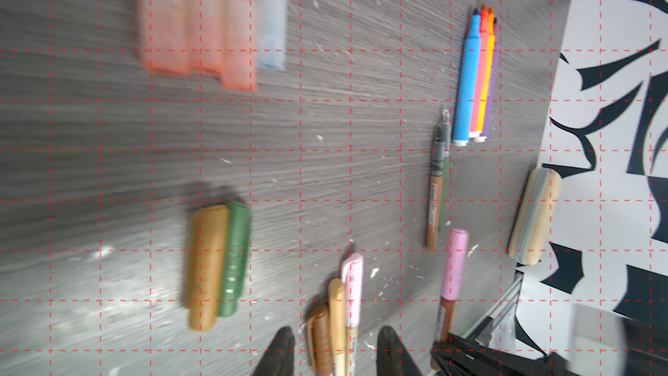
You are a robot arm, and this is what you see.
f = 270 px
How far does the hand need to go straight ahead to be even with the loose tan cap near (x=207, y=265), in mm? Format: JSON {"answer_mm": 37}
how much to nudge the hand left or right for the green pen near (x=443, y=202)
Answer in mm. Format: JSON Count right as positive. {"right_mm": 120}
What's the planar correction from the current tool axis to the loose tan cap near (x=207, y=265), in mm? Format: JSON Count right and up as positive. {"right_mm": -58, "up_mm": 2}
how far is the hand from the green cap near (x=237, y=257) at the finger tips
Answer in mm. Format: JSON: {"answer_mm": 69}
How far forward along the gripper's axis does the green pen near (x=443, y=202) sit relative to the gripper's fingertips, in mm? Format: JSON {"answer_mm": 185}
